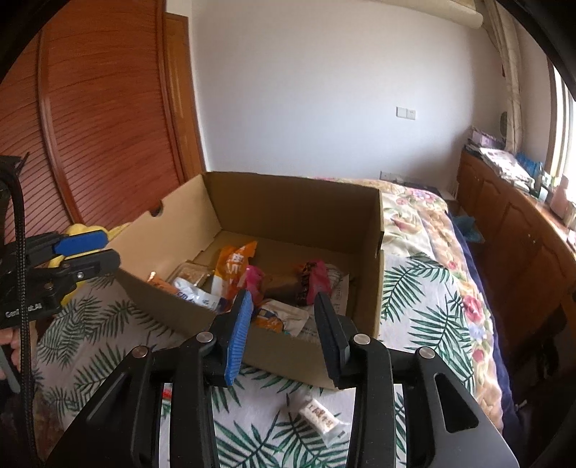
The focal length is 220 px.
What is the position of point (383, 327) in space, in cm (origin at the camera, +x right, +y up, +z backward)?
(12.9, -11.2, -24.4)

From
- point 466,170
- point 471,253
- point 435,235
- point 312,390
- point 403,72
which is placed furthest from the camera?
point 466,170

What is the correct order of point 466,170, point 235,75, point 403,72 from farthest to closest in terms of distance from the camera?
point 235,75
point 466,170
point 403,72

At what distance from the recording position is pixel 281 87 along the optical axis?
156.1 centimetres

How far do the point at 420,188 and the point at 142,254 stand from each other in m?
2.016

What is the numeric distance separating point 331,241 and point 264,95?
1.815 m

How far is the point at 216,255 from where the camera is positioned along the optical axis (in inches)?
14.71

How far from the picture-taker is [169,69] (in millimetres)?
831

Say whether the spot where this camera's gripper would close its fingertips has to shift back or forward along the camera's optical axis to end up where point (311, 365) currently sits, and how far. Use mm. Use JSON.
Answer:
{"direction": "forward", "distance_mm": 20}

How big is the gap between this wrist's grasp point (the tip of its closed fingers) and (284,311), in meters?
0.141

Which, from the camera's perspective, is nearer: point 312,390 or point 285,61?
point 312,390

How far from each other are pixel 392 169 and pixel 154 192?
1.830 meters

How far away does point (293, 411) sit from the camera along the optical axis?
0.175 metres

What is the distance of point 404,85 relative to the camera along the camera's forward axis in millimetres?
1245

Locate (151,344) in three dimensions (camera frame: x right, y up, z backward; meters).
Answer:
(-0.175, -0.141, -0.234)

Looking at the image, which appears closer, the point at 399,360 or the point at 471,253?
the point at 399,360

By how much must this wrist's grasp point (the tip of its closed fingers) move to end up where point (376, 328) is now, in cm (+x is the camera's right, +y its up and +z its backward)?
(5.8, -2.0, 0.7)

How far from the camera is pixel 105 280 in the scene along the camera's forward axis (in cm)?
32.4

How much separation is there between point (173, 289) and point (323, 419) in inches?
9.27

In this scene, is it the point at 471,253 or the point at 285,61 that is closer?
the point at 471,253

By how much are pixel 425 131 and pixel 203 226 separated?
190.0cm

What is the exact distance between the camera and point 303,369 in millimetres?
164

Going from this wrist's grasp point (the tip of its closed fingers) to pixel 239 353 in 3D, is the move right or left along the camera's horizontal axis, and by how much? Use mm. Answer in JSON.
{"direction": "left", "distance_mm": 18}

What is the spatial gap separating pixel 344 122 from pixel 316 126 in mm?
249

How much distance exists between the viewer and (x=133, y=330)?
0.248 metres

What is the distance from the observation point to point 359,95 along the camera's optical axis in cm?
143.5

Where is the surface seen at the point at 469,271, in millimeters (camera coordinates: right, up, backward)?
(719, -123, -617)
